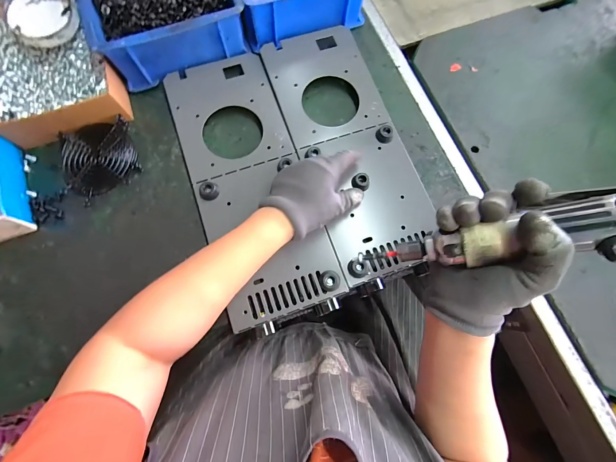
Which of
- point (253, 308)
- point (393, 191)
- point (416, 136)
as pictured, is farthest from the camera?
point (416, 136)

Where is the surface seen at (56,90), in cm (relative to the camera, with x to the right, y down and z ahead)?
(-35.7, -19.9, 40.0)

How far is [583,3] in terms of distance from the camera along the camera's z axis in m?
0.492

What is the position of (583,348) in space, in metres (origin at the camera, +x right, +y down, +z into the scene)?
(0.340, 0.146, 0.348)

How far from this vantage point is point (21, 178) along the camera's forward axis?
1.267 ft

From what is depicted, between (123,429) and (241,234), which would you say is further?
(241,234)

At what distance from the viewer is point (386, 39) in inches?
18.75

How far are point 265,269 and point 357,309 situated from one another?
0.788ft

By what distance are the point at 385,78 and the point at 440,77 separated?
0.288 feet

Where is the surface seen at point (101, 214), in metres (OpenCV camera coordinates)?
(-0.284, -0.023, 0.387)

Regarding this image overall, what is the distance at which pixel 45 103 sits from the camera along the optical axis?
15.36 inches

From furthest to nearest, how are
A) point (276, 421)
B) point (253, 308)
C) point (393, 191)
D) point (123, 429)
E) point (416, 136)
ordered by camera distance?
1. point (416, 136)
2. point (393, 191)
3. point (253, 308)
4. point (276, 421)
5. point (123, 429)

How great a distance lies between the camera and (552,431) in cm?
41.3

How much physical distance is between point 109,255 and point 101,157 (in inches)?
5.32

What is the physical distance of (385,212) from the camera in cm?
38.6

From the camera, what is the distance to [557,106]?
0.439 meters

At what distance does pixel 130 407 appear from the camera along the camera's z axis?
21.3 centimetres

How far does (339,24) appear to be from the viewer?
45.4 centimetres

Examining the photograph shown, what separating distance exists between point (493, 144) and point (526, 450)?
2.442 feet

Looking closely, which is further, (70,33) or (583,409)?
(70,33)

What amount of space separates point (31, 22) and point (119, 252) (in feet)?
1.164

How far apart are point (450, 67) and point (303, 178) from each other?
34.3cm

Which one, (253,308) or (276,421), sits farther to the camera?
(253,308)
